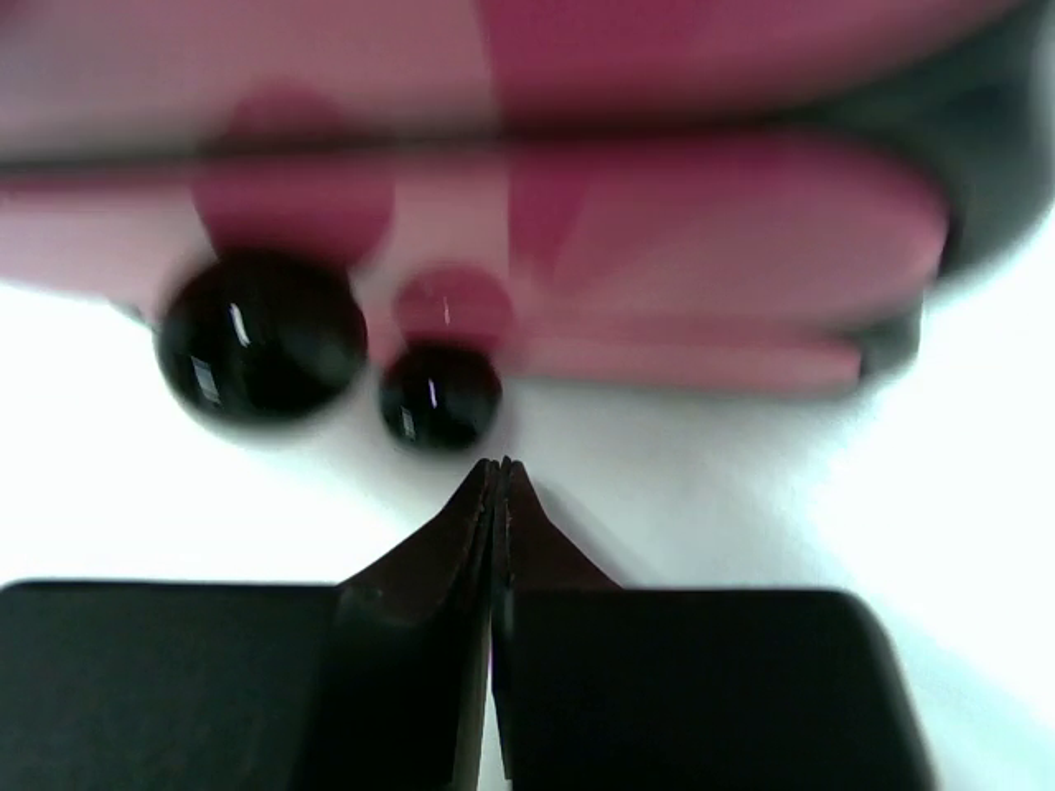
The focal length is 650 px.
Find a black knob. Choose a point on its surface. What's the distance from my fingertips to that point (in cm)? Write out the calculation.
Where the fingertips would meet: pixel (500, 477), depth ≈ 14.9 cm
Black knob: pixel (440, 391), depth ≈ 13.9 cm
Forward = object depth - fingertip depth = 13.9 - 14.9 = -1.0 cm
Right of the fingertips ≈ -1.2 cm
Down from the fingertips ≈ -2.0 cm
Total distance = √(forward² + right² + down²) = √((-1.0)² + (-1.2)² + (-2.0)²) = 2.5 cm
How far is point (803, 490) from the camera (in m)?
0.155
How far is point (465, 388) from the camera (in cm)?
14.1
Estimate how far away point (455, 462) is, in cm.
18.6
